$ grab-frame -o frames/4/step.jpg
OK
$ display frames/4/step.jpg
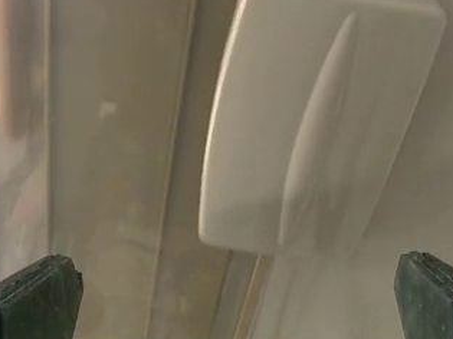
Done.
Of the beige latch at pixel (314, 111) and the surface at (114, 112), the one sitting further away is the surface at (114, 112).
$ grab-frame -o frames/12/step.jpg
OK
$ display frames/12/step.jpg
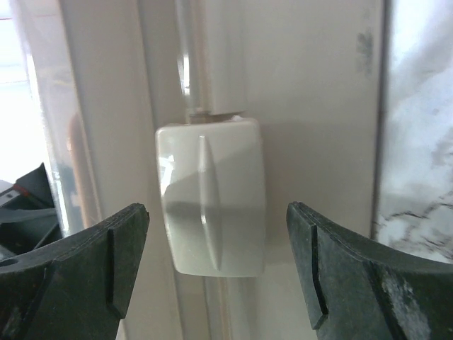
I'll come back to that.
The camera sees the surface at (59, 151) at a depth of 163mm.
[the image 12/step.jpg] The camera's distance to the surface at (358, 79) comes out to 162mm.
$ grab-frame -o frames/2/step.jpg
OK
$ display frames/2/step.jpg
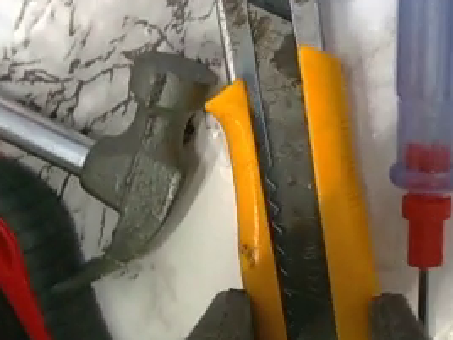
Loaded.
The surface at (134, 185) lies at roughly 155mm from the camera.
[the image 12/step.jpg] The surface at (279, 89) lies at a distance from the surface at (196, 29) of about 54mm.
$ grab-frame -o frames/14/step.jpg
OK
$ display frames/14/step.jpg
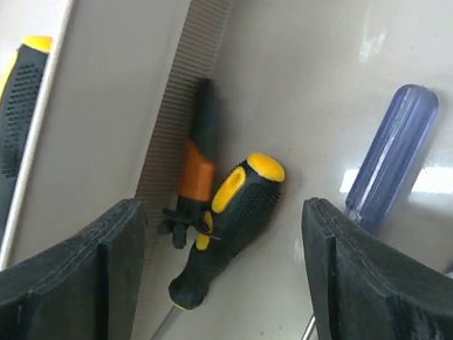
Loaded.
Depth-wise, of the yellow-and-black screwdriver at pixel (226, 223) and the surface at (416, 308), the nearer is the surface at (416, 308).
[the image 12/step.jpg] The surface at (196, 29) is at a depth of 141mm.
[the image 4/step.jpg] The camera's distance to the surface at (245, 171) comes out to 167mm.
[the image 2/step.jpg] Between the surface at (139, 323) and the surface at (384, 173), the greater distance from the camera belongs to the surface at (139, 323).
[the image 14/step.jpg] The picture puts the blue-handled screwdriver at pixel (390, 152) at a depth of 161mm.
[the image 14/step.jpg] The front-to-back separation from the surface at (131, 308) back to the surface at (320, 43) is 62mm.
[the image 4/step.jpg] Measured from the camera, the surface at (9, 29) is 167mm away.
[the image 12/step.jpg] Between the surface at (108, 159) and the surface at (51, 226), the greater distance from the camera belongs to the surface at (51, 226).
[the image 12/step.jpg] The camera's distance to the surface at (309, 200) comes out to 178mm.
